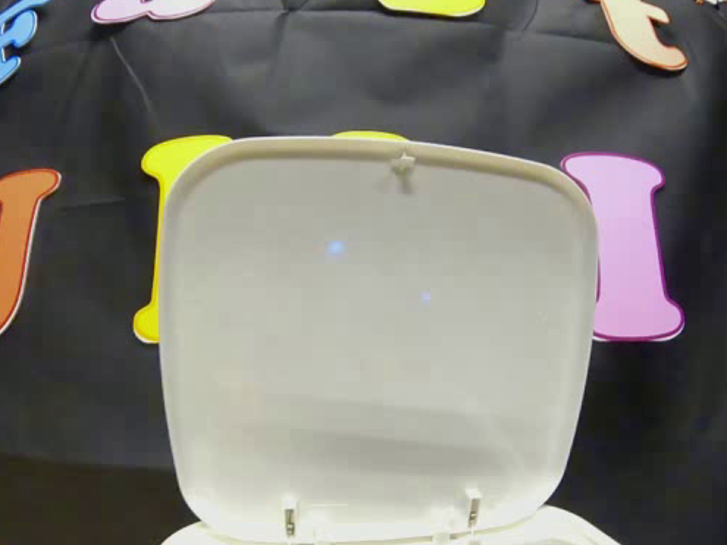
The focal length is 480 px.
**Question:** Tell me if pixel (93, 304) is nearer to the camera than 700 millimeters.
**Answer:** Yes.

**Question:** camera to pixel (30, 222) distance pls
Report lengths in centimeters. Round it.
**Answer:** 50 centimeters.

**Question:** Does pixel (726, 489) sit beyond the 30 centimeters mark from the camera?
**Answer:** Yes.

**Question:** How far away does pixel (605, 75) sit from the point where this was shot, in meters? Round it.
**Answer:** 0.62 meters.

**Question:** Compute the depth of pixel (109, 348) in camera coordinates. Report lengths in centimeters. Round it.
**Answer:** 48 centimeters.

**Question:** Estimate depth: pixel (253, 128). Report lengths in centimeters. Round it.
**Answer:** 55 centimeters.

